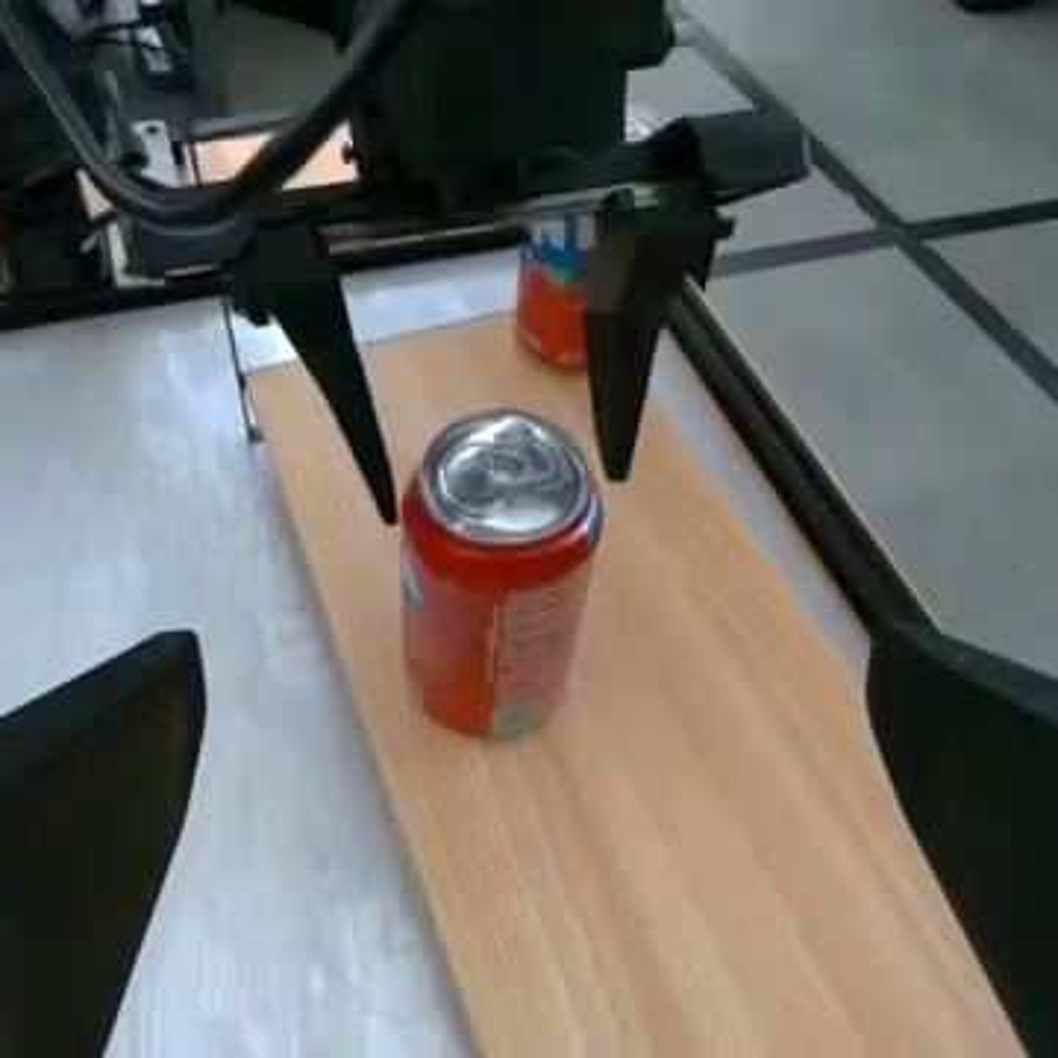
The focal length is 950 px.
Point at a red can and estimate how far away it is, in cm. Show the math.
Location: (501, 574)
Opposite edges: (404, 573), (589, 573)
Apparent size = 589 - 404 = 185 px
Actual size ~ 5.8 cm
Distance = focal length * actual size / apparent size = 950 * 5.8 / 185 = 29.8 cm
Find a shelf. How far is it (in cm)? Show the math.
Location: (686, 768)
Opposite edges: (388, 805), (828, 640)
Apparent size = sqrt((828 - 388)**2 + (805 - 640)**2) = 470 px
Actual size ~ 19.6 cm
Distance = focal length * actual size / apparent size = 950 * 19.6 / 470 = 39.6 cm
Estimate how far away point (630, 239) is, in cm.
26.1
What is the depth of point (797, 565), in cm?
47.8
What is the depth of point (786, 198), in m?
2.159
